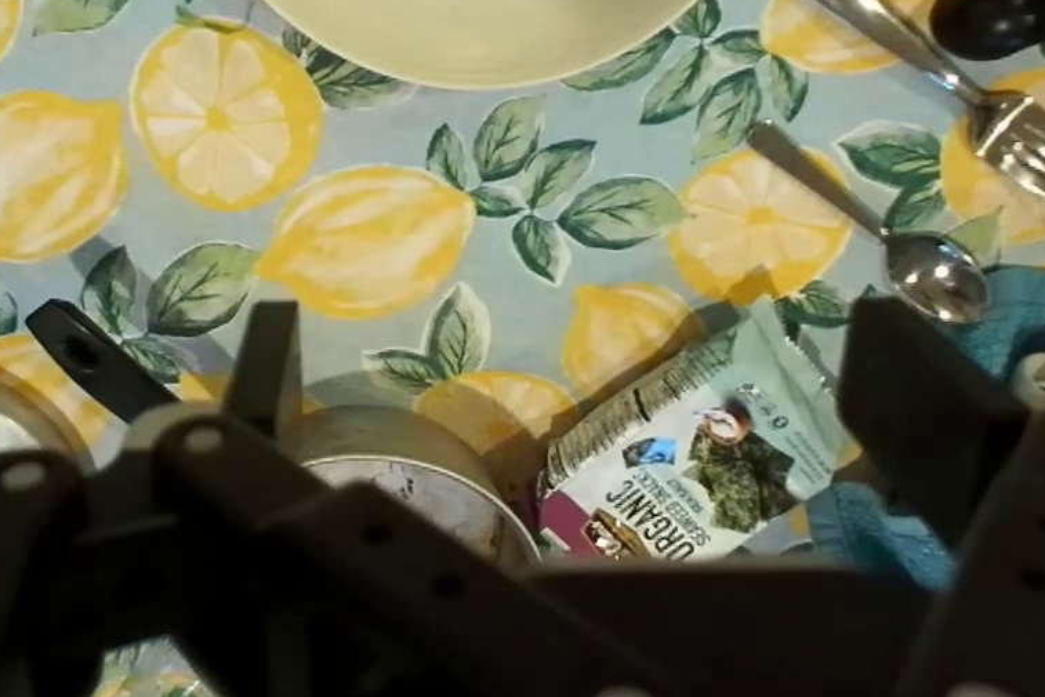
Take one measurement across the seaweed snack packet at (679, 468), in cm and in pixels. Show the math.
Real span ≈ 13.7 cm
Edges: (561, 547), (823, 373)
Apparent span = √((823 - 561)² + (547 - 373)²) = 315 px
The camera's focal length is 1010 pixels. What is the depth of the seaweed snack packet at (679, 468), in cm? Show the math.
Depth = focal length × real span / apparent span = 1010 × 13.7 / 315 = 43.9 cm
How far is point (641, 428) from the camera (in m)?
0.423
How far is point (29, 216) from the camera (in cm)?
42.0
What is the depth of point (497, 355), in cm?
45.3
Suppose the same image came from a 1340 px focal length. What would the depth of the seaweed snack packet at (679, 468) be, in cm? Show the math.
Depth = focal length × real span / apparent span = 1340 × 13.7 / 315 = 58.3 cm
